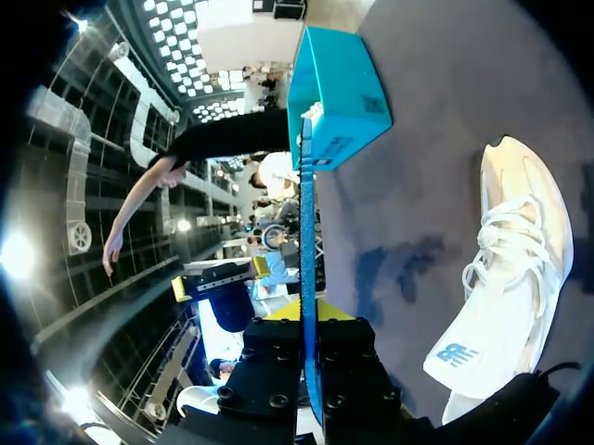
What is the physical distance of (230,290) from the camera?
0.894 feet

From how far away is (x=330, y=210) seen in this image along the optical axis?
28.97 inches

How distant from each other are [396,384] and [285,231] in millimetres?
3109

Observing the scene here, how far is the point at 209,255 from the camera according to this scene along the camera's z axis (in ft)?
23.275

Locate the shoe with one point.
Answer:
(506, 279)

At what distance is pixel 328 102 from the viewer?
0.280 meters

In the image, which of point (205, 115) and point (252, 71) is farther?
point (205, 115)

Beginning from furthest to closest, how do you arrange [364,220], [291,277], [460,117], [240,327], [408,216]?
[291,277]
[364,220]
[408,216]
[240,327]
[460,117]

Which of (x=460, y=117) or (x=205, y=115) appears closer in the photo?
(x=460, y=117)

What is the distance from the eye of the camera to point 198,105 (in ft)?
18.465

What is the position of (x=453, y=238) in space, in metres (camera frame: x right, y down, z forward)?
(0.203, 0.015, 0.222)

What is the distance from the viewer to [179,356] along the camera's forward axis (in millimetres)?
4692

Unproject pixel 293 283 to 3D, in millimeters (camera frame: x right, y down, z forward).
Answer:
(-281, 955, 3266)

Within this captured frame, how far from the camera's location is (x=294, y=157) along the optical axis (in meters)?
0.632

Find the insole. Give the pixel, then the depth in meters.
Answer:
(306,279), 0.086 meters

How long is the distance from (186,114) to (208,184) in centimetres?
328.8

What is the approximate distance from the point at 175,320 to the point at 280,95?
344.55 inches

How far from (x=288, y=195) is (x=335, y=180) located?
2120 mm

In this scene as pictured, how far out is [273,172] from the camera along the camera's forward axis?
85.92 inches
